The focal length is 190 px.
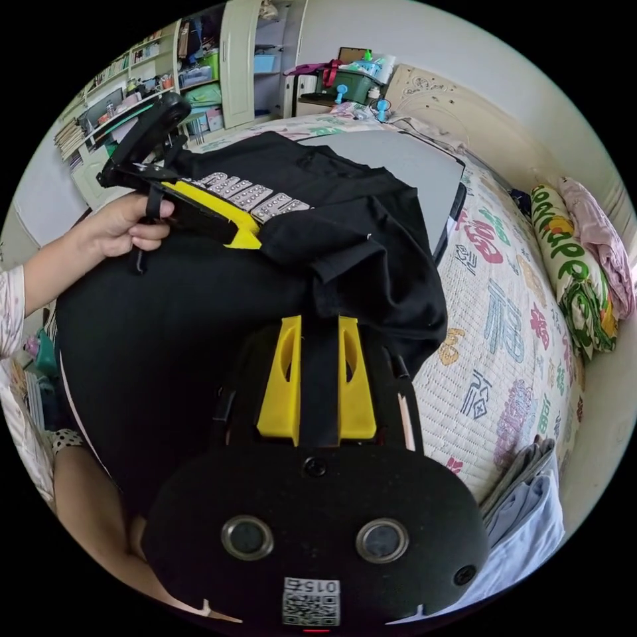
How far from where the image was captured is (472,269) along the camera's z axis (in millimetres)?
436

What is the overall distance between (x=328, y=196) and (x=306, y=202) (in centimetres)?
6.9

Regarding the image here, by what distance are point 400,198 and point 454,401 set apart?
1.875 ft

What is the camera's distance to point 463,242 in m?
0.48

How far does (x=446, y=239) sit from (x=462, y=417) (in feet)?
1.63

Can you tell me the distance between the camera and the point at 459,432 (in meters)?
0.28

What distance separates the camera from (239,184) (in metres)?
0.44

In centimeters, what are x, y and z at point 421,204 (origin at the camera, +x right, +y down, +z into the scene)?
(36.2, -41.3, 49.6)

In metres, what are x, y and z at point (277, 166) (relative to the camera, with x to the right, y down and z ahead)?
(-0.126, -0.547, 0.493)

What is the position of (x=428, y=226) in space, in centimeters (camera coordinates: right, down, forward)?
(34.2, -29.9, 45.3)

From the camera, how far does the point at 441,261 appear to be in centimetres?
42.6

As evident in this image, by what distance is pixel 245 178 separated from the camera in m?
0.45

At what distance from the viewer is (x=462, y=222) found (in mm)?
525

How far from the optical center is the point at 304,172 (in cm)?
48.4

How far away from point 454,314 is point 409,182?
56.9 centimetres

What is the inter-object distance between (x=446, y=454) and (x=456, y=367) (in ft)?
0.61

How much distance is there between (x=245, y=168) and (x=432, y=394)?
2.745 ft

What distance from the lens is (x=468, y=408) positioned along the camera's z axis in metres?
0.30

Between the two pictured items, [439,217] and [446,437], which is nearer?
[446,437]

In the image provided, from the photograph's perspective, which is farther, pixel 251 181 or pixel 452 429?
pixel 251 181

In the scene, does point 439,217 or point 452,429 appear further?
point 439,217
